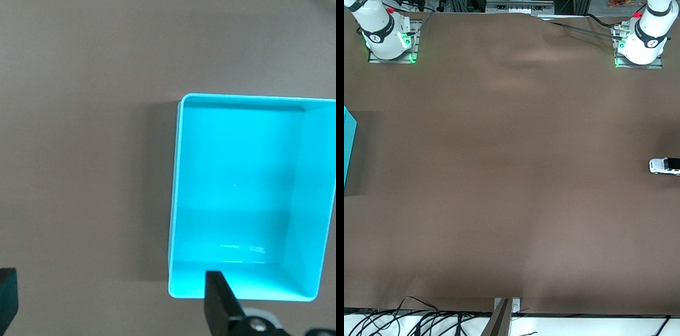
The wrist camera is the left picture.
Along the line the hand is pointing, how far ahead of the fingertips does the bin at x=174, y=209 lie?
12.4 inches

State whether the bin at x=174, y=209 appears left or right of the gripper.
right

